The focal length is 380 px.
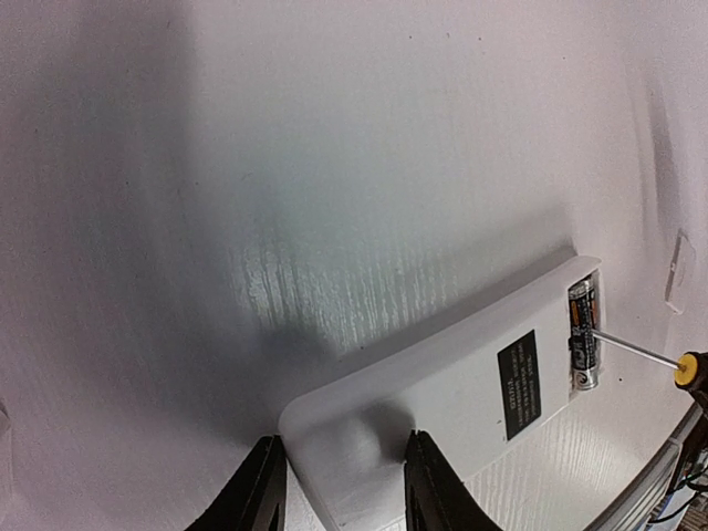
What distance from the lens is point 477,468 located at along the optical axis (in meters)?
0.105

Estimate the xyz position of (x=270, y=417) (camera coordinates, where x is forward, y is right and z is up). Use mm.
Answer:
(96, -20, -44)

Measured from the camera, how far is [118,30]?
6.9 centimetres

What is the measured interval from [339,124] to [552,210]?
3.49 inches

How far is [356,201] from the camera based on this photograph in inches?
3.86

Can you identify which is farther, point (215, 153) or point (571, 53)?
point (571, 53)

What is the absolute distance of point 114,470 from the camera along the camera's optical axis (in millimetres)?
81

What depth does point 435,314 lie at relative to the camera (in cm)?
11.2

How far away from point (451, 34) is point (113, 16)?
0.325 feet

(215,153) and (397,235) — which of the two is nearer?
(215,153)

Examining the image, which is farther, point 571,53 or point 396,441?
point 571,53

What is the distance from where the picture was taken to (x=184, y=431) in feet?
0.288

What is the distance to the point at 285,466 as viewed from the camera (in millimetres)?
92

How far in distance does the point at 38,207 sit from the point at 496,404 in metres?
0.137

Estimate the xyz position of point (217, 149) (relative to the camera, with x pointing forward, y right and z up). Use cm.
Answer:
(8.3, -3.0, 2.6)

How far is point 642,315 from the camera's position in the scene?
172mm

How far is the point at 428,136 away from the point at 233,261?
0.064 meters
